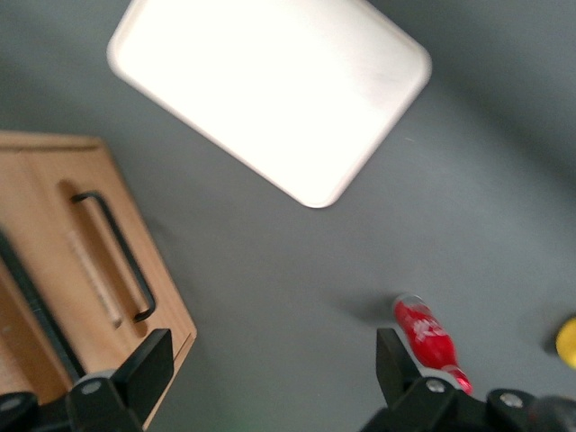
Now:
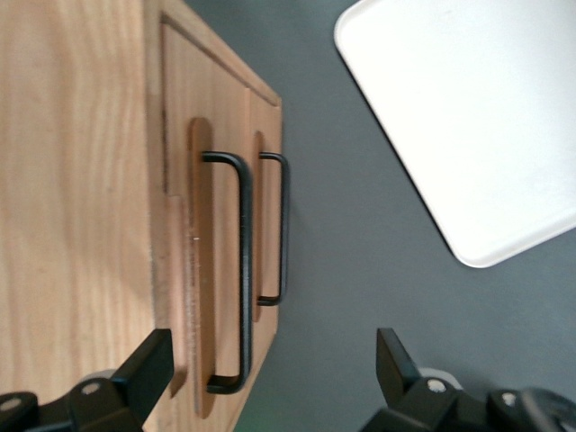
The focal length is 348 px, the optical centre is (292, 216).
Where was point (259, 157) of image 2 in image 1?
[73, 201]
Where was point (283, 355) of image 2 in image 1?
[213, 353]
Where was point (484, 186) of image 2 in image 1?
[300, 138]
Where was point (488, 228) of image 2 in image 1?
[320, 171]
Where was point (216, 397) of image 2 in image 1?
hidden
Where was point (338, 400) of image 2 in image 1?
[276, 368]
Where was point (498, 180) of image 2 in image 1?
[308, 128]
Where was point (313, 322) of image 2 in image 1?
[222, 314]
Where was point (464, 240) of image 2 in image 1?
[307, 190]
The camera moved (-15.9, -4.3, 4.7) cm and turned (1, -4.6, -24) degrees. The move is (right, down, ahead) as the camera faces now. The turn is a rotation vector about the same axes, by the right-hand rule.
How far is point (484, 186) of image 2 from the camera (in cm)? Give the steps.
In image 1: (300, 138)
Lens distortion: small
Corrected for the turn = (300, 138) rotated by (-1, 4.6, 24) degrees = (357, 159)
Shift in x = 357 - 484 = -127 px
Pixels from centre = 357 - 292 = 65 px
Depth = (focal length * move right - pixels from centre * move ahead) / shift = (348 * (-15.9) - 65 * 4.7) / (-127) = (-5533.2 - 305.5) / (-127) = -5838.7 / (-127) = 46.0 cm
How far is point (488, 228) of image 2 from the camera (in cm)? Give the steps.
In image 1: (320, 171)
Lens distortion: small
Corrected for the turn = (320, 171) rotated by (-1, 4.6, 24) degrees = (362, 198)
Shift in x = 362 - 488 = -126 px
Pixels from centre = 362 - 292 = 70 px
Depth = (focal length * move right - pixels from centre * move ahead) / shift = (348 * (-15.9) - 70 * 4.7) / (-126) = (-5533.2 - 329) / (-126) = -5862.2 / (-126) = 46.5 cm
